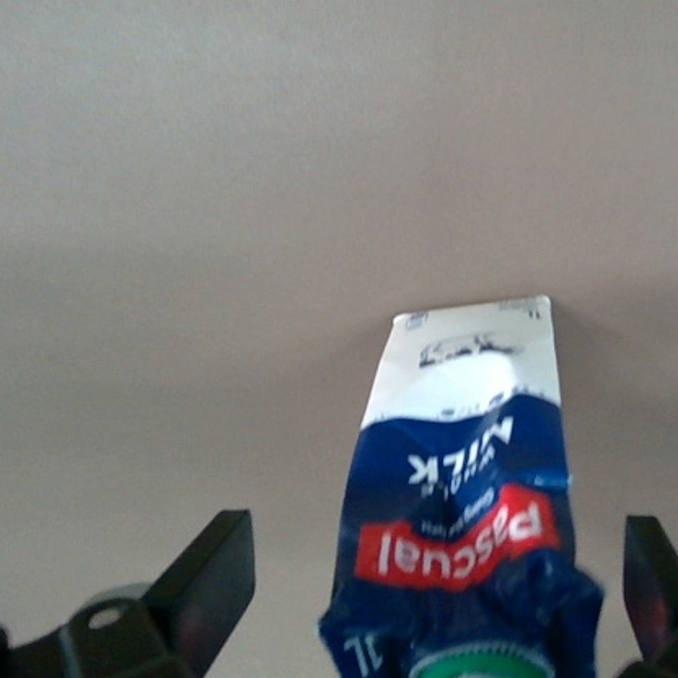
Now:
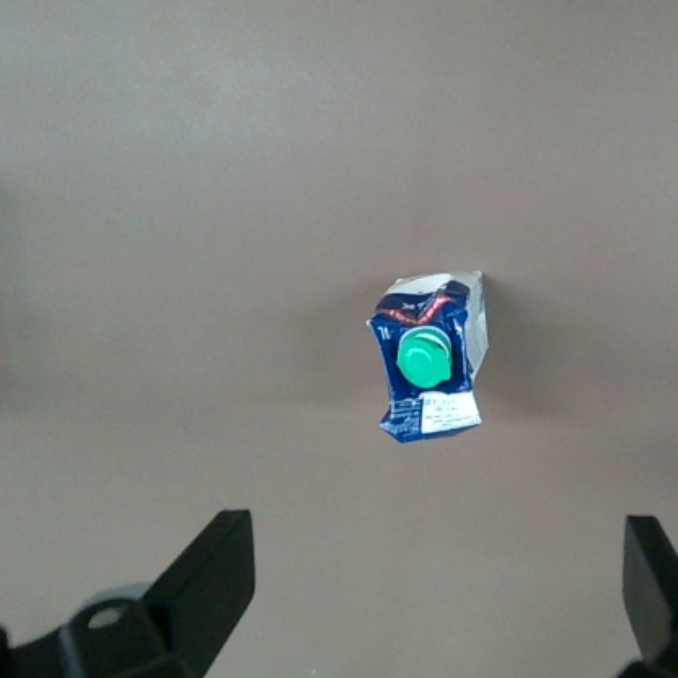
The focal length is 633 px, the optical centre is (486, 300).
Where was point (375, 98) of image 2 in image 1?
out of view
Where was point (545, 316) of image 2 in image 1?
[662, 378]
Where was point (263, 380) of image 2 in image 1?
[176, 488]
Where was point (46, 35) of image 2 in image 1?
out of view
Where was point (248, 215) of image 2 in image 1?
[127, 209]
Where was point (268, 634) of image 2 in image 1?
out of view
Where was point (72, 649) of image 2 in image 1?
on the gripper
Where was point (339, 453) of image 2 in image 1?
[311, 602]
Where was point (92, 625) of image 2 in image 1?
on the gripper
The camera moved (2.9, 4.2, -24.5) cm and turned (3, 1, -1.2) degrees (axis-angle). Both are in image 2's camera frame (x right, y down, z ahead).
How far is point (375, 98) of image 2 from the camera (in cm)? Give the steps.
In image 1: out of view, so can't triangulate
Depth ≈ 52.6 cm
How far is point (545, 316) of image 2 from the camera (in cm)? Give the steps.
In image 1: (662, 378)
Lens distortion: small
Corrected for the turn = (662, 378) rotated by (-3, -1, 1.2) degrees = (649, 415)
Disparity in x = 649 − 545 = 104 px
Pixels from centre = 649 − 486 = 163 px
Depth = (focal length × move right − pixels from centre × move ahead) ÷ disparity = (633 × 2.9 − 163 × (-24.5)) ÷ 104 = (1835.7 − (-3993.5)) ÷ 104 = 5829.2 ÷ 104 = 56.0 cm
